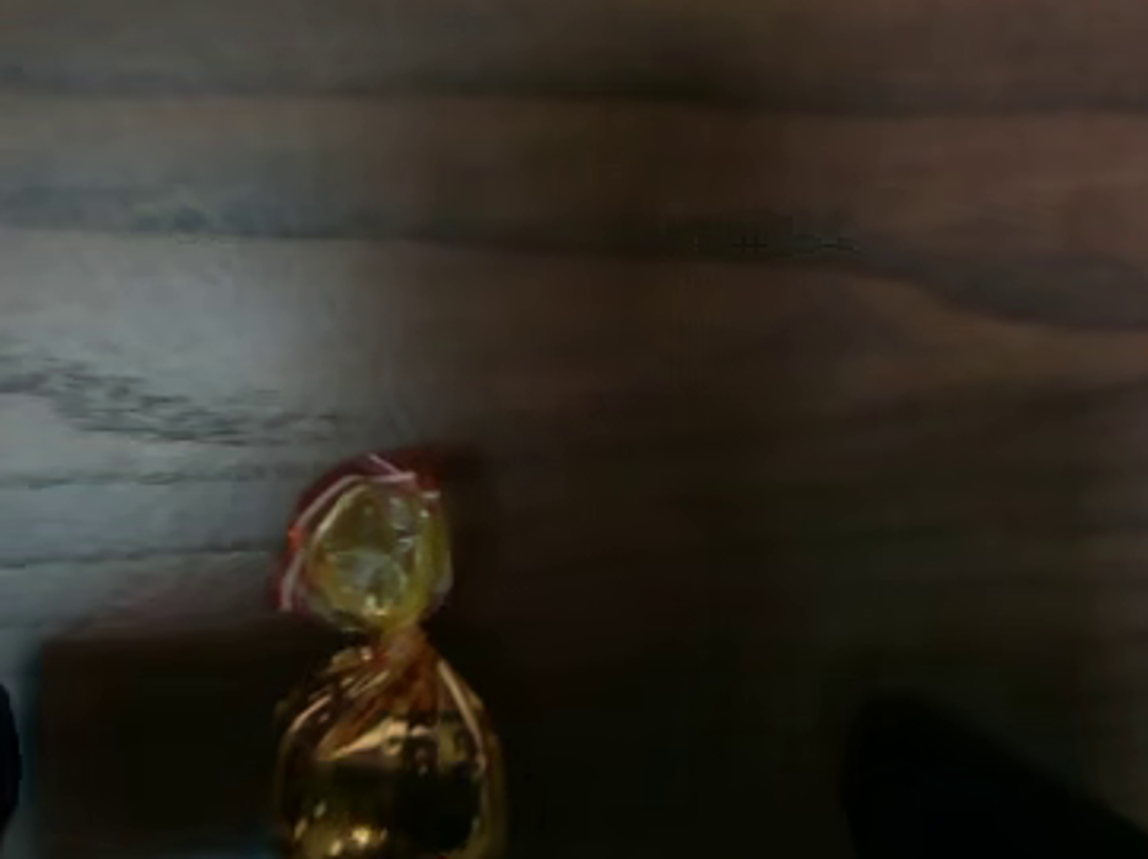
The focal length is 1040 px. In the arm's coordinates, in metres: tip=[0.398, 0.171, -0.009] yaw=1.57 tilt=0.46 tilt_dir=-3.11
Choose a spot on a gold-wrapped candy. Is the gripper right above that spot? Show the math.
Gold-wrapped candy: pixel (378, 711)
Where the gripper would land: (444, 690)
Error right in the picture ≈ -0.006 m
Error up in the picture ≈ -0.001 m
Picture right, in the arm's axes = (cos(yaw), sin(yaw)) = (cos(1.57), sin(1.57)) = (0.001, 1.000)
Picture up, in the arm's axes = (-sin(yaw), cos(yaw)) = (-1.000, 0.001)
Move = error right × picture right + error up × picture up = -0.006 × (0.001, 1.000) + (-0.001) × (-1.000, 0.001) = (0.001, -0.006) m
Target = tip + move = (0.398, 0.171) + (0.001, -0.006) = (0.399, 0.165) m
Distance to move = √(0.001² + (-0.006)²) = 0.006 m
Lined up (within 0.02 m)? 0.006 < 0.02, so yes
